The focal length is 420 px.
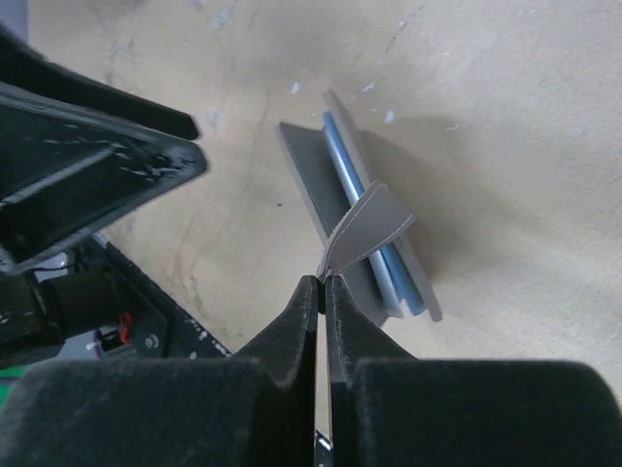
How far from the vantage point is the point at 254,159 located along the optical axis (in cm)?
30.5

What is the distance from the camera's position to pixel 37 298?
0.381 meters

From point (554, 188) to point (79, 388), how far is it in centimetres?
20.5

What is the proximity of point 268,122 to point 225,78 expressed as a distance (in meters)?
0.052

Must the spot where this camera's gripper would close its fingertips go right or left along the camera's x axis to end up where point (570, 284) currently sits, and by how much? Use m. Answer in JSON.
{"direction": "right", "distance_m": 0.117}

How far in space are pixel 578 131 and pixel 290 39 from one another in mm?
175

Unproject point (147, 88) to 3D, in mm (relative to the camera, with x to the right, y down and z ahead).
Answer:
(-142, -126, 372)

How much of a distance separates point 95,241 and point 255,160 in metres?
0.268

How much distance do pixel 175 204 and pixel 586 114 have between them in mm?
312

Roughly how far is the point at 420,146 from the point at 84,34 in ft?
1.228

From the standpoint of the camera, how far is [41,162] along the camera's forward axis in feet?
0.510

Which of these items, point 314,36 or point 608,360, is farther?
point 314,36

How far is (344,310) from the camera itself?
0.347 feet

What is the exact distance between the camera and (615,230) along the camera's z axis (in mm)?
177

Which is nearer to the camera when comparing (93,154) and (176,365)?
(176,365)

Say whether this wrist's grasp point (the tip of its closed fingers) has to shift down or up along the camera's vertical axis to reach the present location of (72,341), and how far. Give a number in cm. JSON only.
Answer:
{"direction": "down", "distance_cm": 12.2}

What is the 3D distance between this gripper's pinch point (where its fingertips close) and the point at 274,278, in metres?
0.169

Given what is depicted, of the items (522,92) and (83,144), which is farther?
(522,92)

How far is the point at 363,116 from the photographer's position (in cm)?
24.4

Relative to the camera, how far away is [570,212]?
0.186 metres

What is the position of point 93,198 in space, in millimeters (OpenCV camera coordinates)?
(-84, -13, 166)

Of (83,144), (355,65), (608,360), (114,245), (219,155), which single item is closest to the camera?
(83,144)

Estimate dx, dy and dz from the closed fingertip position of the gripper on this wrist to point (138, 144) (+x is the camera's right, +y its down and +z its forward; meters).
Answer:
(-0.071, -0.052, 0.016)

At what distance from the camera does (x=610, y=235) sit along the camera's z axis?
178 mm

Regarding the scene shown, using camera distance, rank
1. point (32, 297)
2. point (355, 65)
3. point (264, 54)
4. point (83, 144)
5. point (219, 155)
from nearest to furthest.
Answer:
point (83, 144)
point (355, 65)
point (264, 54)
point (219, 155)
point (32, 297)

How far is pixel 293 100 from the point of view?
0.275 m

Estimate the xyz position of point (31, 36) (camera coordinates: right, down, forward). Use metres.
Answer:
(-0.320, -0.226, 0.495)
